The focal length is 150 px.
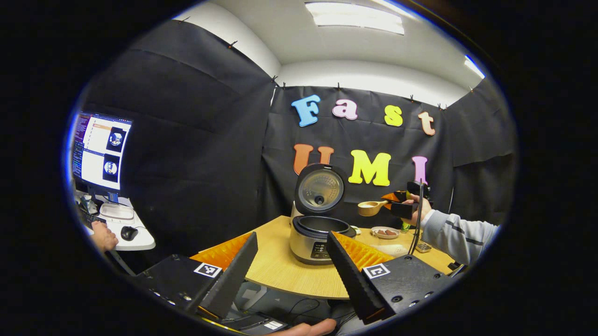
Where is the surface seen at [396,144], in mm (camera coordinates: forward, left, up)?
(1020, -818, 227)

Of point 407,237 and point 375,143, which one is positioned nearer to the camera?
point 407,237

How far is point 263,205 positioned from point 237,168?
0.40 meters

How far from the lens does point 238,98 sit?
0.95m

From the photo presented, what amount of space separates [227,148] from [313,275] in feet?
3.12

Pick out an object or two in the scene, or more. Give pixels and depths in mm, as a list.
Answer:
- round wooden table (281, 273): 341 mm
- rice cooker (319, 235): 408 mm

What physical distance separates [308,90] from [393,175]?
3.937ft

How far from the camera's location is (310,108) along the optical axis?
126.8cm

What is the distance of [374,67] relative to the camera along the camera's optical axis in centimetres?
143.5

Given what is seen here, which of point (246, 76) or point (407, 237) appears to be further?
point (246, 76)

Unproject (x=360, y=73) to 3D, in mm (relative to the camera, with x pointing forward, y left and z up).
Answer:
(1492, -866, 1485)

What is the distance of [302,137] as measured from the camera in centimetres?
122.9

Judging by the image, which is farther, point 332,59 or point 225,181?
point 332,59

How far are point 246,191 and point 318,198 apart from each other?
685mm

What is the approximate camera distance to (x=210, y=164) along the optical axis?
0.83m

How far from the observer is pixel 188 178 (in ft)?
2.32

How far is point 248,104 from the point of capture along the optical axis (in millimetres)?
1043

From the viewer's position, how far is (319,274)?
34.6 cm
